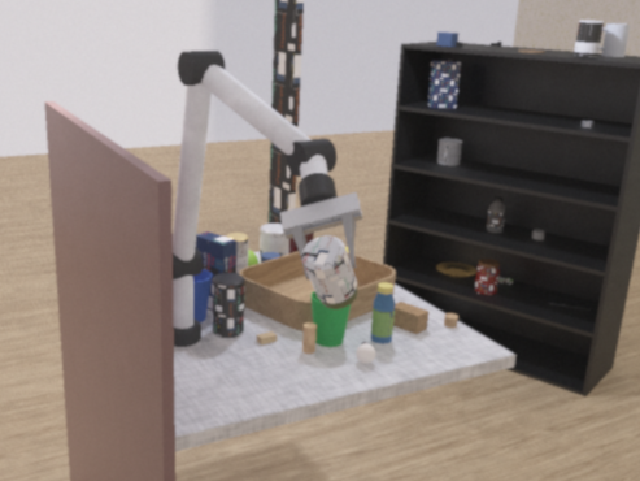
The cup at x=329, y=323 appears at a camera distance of 5 ft.
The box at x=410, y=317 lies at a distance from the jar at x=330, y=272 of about 2 ft.
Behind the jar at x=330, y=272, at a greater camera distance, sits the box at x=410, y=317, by 2 ft.
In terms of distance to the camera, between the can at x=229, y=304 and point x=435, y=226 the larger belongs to point x=435, y=226.
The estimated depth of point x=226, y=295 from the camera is 5 ft.
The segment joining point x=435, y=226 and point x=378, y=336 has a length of 5 ft.
